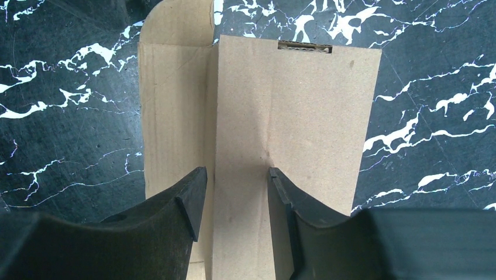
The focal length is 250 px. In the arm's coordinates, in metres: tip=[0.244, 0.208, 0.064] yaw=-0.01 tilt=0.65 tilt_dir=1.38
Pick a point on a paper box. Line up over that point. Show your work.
Paper box: at (255, 103)
Where the gripper would land: (235, 172)
Error right in the picture ≈ 0.012 m
Error up in the picture ≈ 0.040 m
Picture right, in the arm's axes = (cos(yaw), sin(yaw)) = (cos(-0.01), sin(-0.01)) = (1.000, -0.010)
Picture up, in the arm's axes = (-sin(yaw), cos(yaw)) = (0.010, 1.000)
Move = error right × picture right + error up × picture up = 0.012 × (1.000, -0.010) + 0.040 × (0.010, 1.000) = (0.012, 0.040) m
New position = tip + move = (0.244, 0.208) + (0.012, 0.040) = (0.256, 0.248) m
Length of the move = √(0.012² + 0.040²) = 0.042 m
Lined up to begin with (within 0.02 m)? 0.042 ≥ 0.02, so no
